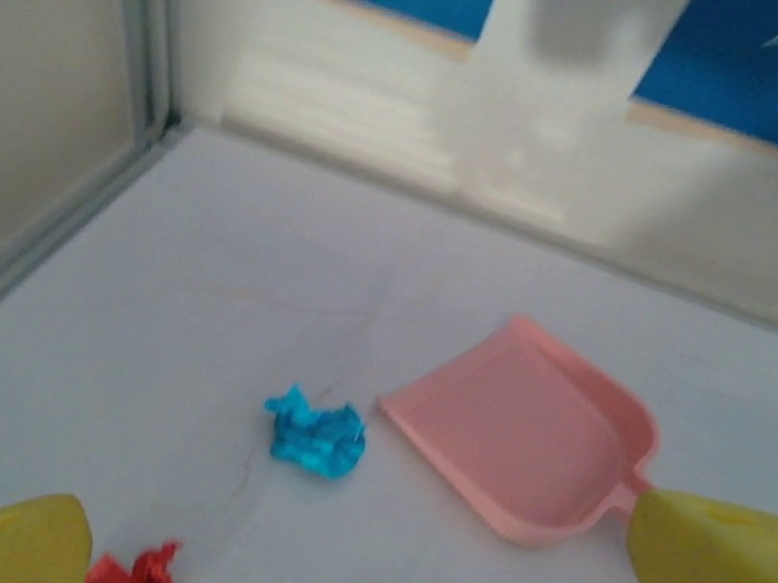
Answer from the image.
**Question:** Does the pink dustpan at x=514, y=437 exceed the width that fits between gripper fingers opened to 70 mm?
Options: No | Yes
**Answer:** Yes

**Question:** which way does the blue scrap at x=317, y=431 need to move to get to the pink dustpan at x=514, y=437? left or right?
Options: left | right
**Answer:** right

